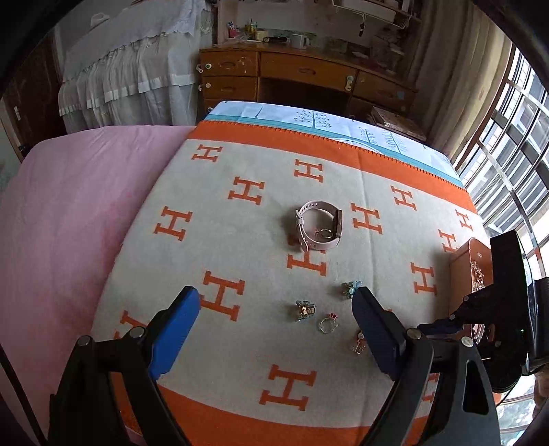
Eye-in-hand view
Operator: closer one? the spot at (308, 230) / the spot at (121, 132)
Robot: the spot at (308, 230)
Operator: Straight-line distance, the spot at (386, 296) to the spot at (122, 315)?
Robot: about 31.1 cm
Operator: Find the depth of the spot at (386, 296).
Robot: about 21.9 cm
Operator: Estimate the camera's range to the spot at (402, 321).
Robot: about 20.1 cm
Operator: Farther one, the spot at (128, 225) or the spot at (122, 315)?
Robot: the spot at (128, 225)
